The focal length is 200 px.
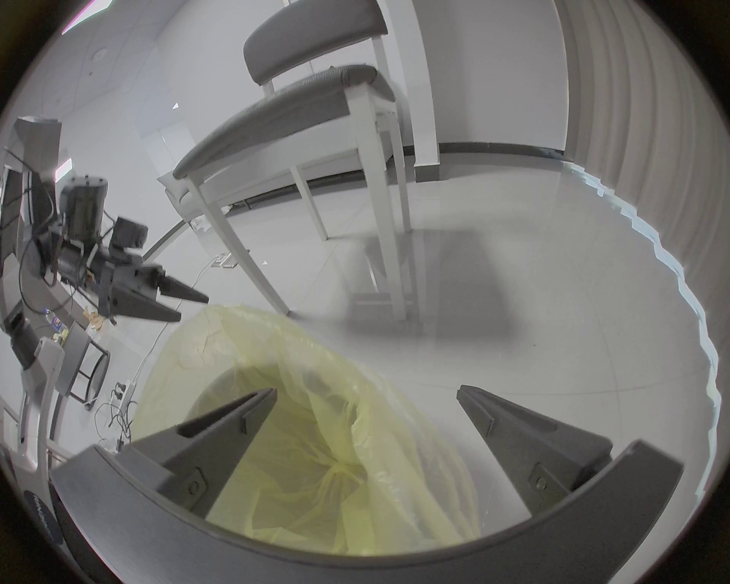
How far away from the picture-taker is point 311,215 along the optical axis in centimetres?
69.6

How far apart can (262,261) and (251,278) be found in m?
0.415

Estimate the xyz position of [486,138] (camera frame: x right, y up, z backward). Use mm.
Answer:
(966, 1220, -1159)

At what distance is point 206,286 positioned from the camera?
80.4 centimetres

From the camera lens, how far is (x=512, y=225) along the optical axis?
0.581 meters

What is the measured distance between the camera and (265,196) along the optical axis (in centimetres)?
156.4

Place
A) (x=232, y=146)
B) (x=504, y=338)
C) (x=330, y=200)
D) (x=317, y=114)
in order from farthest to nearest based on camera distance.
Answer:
(x=330, y=200)
(x=504, y=338)
(x=232, y=146)
(x=317, y=114)

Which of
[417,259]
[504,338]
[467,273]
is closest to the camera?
[504,338]

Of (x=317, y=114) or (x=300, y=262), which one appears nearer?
(x=317, y=114)

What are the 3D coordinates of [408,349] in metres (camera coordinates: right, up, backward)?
(0.089, -0.118, -0.394)

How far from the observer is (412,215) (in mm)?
751

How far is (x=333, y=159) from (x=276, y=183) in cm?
48.3

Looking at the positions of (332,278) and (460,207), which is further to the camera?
(460,207)

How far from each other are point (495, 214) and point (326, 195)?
97.3cm

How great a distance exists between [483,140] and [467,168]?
1.746 ft

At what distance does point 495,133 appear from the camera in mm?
1101

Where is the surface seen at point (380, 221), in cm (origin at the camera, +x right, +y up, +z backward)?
(2.2, 10.3, -27.4)

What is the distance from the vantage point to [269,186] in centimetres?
122.0

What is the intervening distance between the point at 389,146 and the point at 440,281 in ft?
2.996

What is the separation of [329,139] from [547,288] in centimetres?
56.9

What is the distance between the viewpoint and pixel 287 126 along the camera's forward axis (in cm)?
18.7

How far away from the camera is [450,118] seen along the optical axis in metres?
1.141

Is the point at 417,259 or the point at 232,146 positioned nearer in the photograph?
the point at 232,146
